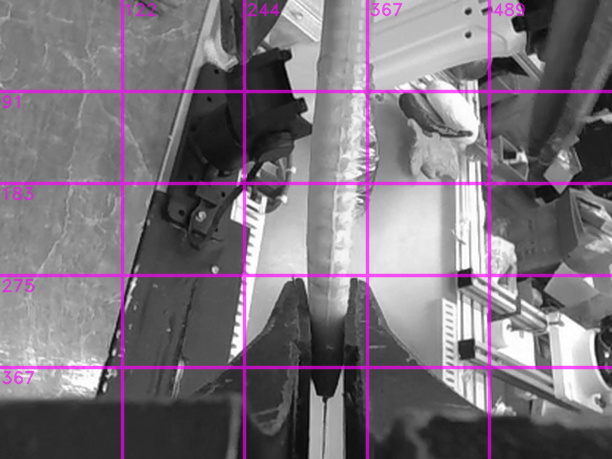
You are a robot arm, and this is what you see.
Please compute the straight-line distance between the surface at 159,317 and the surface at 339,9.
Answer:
about 0.45 metres
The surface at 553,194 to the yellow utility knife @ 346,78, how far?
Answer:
about 3.36 metres
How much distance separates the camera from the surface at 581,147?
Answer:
about 3.31 metres
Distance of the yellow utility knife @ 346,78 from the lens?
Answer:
about 0.11 metres
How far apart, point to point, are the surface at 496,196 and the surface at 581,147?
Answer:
about 0.92 metres
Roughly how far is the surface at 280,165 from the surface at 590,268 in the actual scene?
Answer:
about 2.16 metres
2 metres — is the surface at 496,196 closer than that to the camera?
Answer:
no
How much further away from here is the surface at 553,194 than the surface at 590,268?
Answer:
about 0.74 metres
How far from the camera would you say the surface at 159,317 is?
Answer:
about 0.52 metres
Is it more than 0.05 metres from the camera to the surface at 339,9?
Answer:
yes
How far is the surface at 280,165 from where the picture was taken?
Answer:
about 0.68 metres
